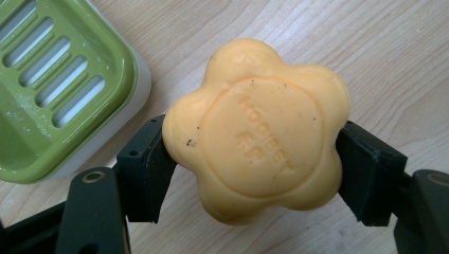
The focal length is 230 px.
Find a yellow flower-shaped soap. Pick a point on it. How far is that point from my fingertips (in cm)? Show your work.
Where the fingertips would meet: at (245, 131), depth: about 11.2 cm
Yellow flower-shaped soap: at (251, 129), depth: about 5.9 cm
Forward = object depth - fingertip depth = 5.9 - 11.2 = -5.3 cm
Right of the fingertips: about -0.3 cm
Down from the fingertips: about -0.1 cm
Total distance = sqrt(forward^2 + right^2 + down^2) = sqrt((-5.3)^2 + (-0.3)^2 + (-0.1)^2) = 5.3 cm
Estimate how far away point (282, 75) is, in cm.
6.1
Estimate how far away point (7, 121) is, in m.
0.136
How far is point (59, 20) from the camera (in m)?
0.145
